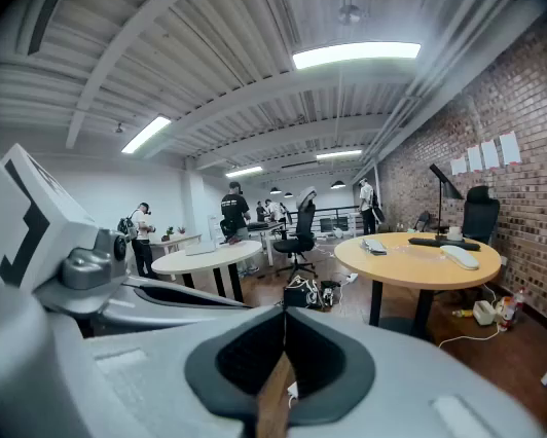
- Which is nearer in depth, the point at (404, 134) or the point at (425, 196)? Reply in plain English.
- Should be the point at (425, 196).
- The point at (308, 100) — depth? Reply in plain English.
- Roughly 2.49 m.
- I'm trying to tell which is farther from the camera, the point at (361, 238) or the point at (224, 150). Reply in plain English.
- I think the point at (224, 150).
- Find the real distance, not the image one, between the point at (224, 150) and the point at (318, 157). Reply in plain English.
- roughly 2.58 m
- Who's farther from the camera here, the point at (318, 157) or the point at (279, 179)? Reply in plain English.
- The point at (279, 179).
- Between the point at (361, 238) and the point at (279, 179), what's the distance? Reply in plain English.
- Looks like 5.04 m.
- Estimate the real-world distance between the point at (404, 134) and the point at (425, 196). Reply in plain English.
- Just about 1.56 m.
